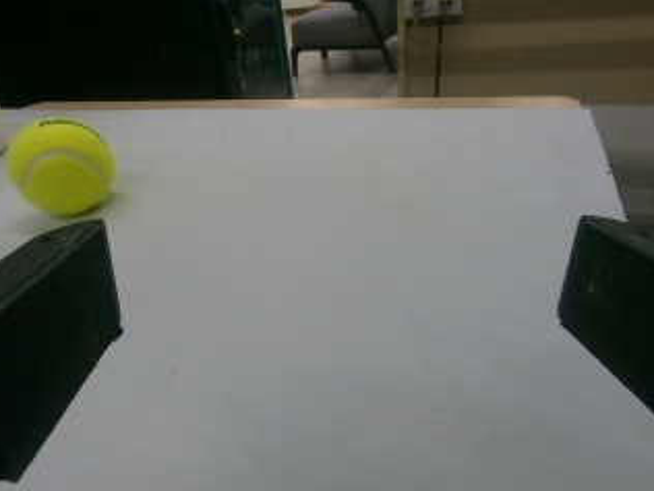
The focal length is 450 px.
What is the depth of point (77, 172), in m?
0.293
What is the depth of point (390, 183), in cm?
30.2
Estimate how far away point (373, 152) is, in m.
0.348
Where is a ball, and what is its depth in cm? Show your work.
Position in the image: (61, 166)
Edge pixels: (61, 119), (61, 214)
Span in pixels = 214 - 119 = 95 px
Physical span ≈ 6.3 cm
Depth = focal length · physical span / span in pixels = 450 · 6.3 / 95 = 29.8 cm
